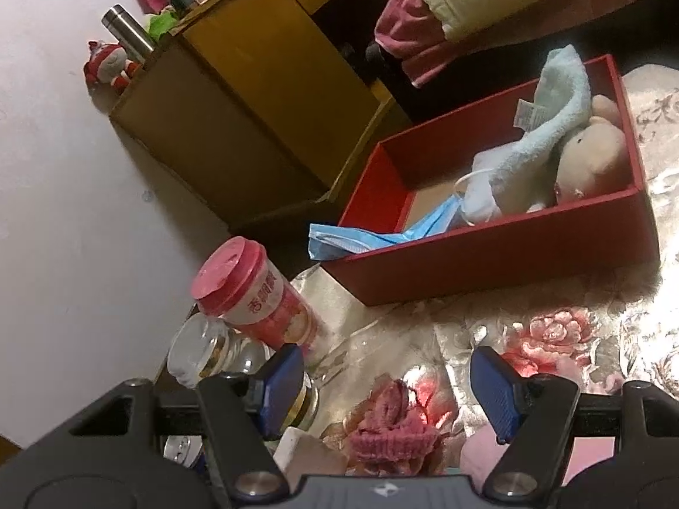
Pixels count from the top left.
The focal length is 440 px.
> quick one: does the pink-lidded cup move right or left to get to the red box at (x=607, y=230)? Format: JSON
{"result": "right"}
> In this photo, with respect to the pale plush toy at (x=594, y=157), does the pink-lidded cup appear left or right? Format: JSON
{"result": "left"}
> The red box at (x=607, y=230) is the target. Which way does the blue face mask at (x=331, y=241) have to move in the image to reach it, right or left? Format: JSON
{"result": "right"}
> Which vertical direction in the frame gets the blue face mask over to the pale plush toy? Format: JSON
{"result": "up"}
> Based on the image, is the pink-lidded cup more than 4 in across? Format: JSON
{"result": false}
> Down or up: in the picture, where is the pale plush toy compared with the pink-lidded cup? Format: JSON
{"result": "up"}
